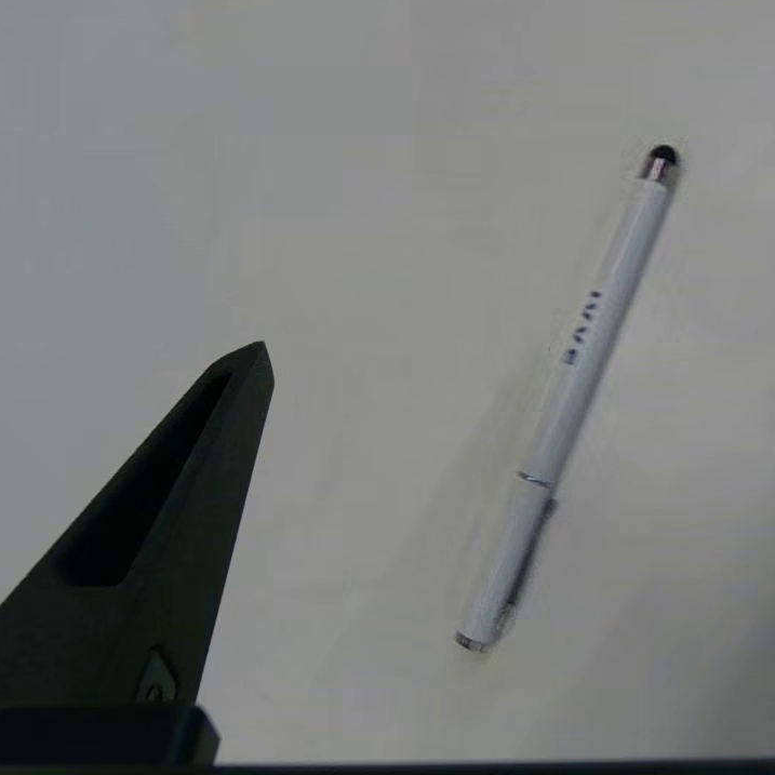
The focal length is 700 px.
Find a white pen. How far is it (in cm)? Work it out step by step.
Location: (589, 346)
Endpoints: (473, 650), (664, 144)
Size in the image = √((664 - 473)² + (650 - 144)²) = 541 px
Actual size ≈ 14.5 cm
Depth = focal length × actual size / size in the image = 700 × 14.5 / 541 = 18.8 cm
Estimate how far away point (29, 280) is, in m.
0.275
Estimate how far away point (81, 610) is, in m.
0.070
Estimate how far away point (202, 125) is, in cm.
25.0
